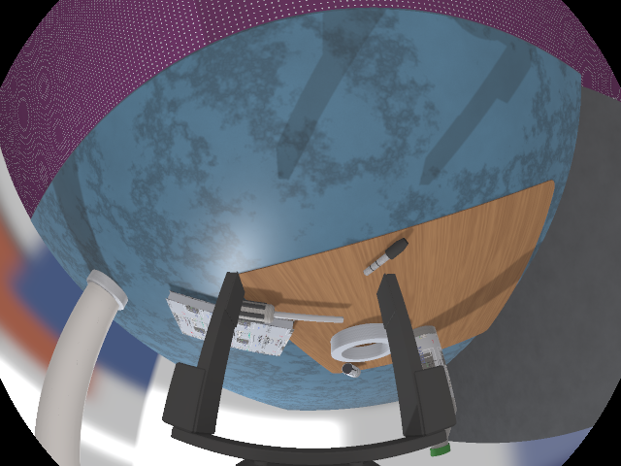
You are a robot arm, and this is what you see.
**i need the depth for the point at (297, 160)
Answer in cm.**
13.6 centimeters

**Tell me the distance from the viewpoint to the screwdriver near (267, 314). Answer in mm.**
220 millimeters

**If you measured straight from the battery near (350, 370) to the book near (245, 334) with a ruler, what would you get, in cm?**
24.6 centimeters

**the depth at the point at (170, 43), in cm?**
57.5 centimeters

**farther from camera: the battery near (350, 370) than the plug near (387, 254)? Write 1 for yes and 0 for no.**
1

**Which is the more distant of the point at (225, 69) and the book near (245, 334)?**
the book near (245, 334)

